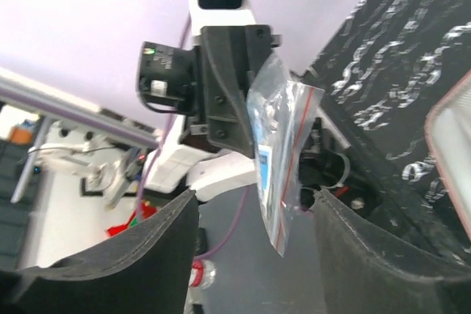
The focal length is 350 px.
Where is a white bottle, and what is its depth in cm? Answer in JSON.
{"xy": [202, 275], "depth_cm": 80.4}
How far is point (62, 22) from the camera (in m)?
0.63
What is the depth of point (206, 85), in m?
0.29
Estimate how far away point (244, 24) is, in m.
0.30
